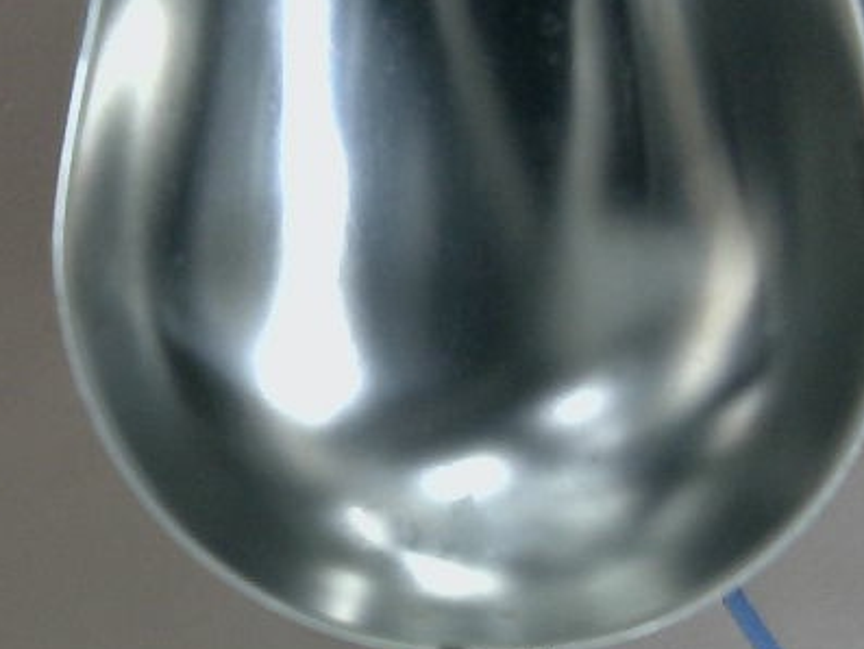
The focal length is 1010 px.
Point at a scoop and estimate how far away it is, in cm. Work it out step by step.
Pixel: (573, 436)
Opposite edges: (103, 435), (860, 435)
Size in the image = 860 - 103 = 757 px
Physical size ≈ 11.3 cm
Depth = focal length * physical size / size in the image = 1010 * 11.3 / 757 = 15.1 cm
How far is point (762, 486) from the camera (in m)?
0.148
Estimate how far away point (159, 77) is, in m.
0.167
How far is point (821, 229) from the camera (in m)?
0.162
